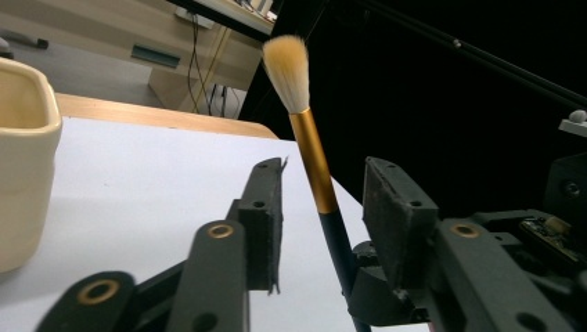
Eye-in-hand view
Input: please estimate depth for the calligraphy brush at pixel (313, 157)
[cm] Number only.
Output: 9.5
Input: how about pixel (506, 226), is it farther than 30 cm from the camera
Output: no
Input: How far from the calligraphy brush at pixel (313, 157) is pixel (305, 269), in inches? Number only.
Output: 10.2
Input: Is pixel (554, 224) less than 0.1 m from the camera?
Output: no
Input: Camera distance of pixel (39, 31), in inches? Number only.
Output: 42.7
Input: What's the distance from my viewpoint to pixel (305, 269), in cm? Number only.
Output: 32.7
